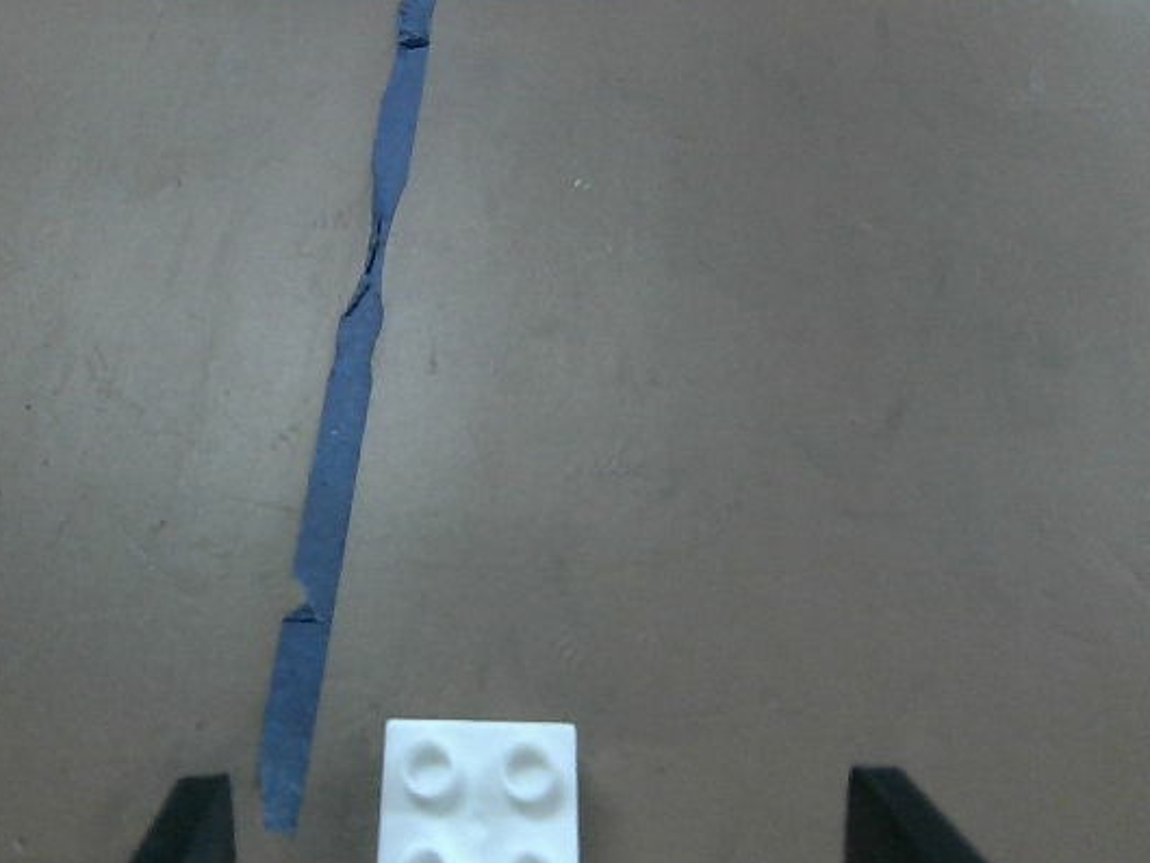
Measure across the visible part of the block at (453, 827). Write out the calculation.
Physical span ≈ 3.1 cm
Edges: (380, 826), (576, 831)
Apparent span = √((576 - 380)² + (831 - 826)²) = 196 px
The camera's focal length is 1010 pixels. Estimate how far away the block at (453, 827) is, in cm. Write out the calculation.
Depth = focal length × physical span / apparent span = 1010 × 3.1 / 196 = 16.0 cm
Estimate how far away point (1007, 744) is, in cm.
17.7
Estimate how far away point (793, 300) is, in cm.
22.2
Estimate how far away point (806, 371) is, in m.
0.21
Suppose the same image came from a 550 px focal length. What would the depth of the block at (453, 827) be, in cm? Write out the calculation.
Depth = focal length × physical span / apparent span = 550 × 3.1 / 196 = 8.7 cm
